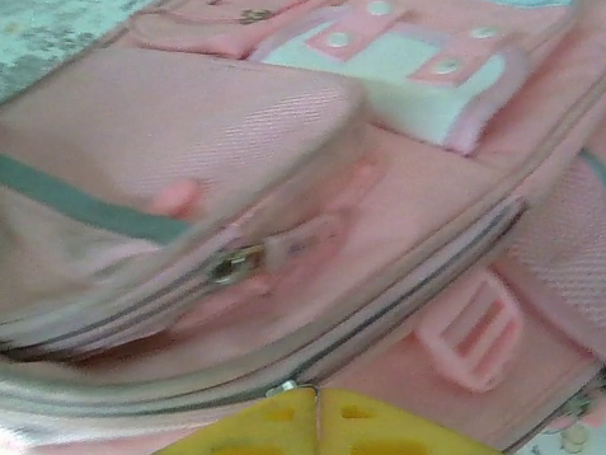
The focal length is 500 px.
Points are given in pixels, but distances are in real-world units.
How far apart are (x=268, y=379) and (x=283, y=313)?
0.061ft

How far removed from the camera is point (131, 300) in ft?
0.39

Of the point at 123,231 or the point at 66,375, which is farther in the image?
the point at 123,231

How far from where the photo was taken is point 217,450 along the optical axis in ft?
0.23

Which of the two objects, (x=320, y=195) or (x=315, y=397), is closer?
(x=315, y=397)

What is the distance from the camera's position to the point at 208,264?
12.5cm

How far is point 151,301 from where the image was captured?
0.12 meters

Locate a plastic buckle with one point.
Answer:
(468,329)

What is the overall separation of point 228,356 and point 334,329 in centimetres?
2.6

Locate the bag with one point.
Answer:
(409, 111)

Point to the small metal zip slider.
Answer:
(287, 385)

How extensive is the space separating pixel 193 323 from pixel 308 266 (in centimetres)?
3.3

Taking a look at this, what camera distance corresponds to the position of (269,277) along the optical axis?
0.13 m

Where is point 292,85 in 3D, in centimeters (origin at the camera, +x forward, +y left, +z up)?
(17.7, 0.4, 5.1)

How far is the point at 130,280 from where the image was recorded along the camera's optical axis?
0.406 ft

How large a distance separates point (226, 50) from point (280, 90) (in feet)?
0.32

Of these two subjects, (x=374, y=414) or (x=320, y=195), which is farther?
(x=320, y=195)

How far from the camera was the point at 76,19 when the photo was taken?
495 millimetres

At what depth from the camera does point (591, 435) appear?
0.23m

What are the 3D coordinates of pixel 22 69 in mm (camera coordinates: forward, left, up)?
(475, 270, 152)
